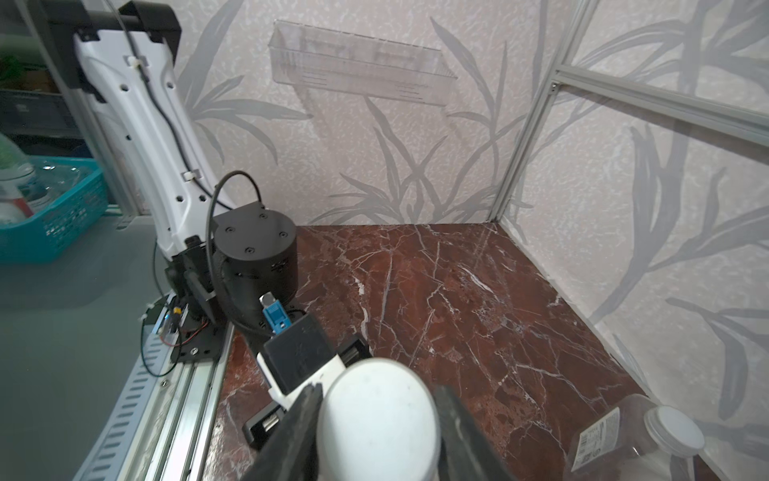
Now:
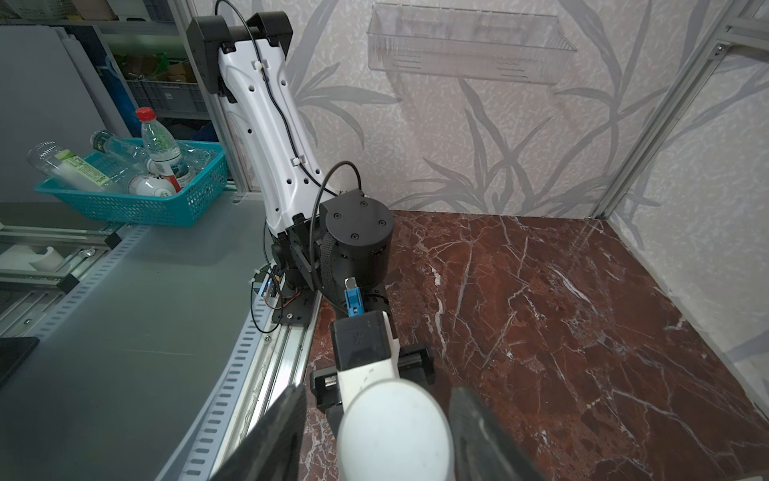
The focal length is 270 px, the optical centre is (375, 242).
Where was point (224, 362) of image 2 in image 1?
[102, 425]
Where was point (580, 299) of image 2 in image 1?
[485, 290]
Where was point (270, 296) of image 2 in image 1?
[167, 332]
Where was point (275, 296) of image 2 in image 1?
[175, 331]
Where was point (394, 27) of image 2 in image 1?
[298, 45]
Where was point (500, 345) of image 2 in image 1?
[423, 343]
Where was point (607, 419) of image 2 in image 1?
[514, 391]
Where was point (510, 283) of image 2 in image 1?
[427, 284]
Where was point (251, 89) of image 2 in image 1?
[124, 88]
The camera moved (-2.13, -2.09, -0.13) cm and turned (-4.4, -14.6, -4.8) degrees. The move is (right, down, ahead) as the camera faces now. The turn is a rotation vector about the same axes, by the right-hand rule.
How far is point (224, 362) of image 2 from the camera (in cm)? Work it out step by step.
Match in image 1: (102, 425)
Lens distortion: small, but non-square pixels can throw off triangulation
Depth ~ 45.1 cm
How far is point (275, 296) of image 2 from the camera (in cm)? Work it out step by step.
Match in image 1: (175, 331)
Lens distortion: small
Corrected for the turn = (175, 331) rotated by (4.4, 14.6, 4.8) degrees = (264, 286)
Disparity in x = 264 - 275 = -11 px
Pixels from centre = 264 - 375 = -111 px
Depth = (focal length * move right - pixels from centre * move ahead) / disparity = (270 * (-2.13) - (-111) * (-0.13)) / (-11) = (-575.1 - 14.43) / (-11) = -589.53 / (-11) = 53.6 cm
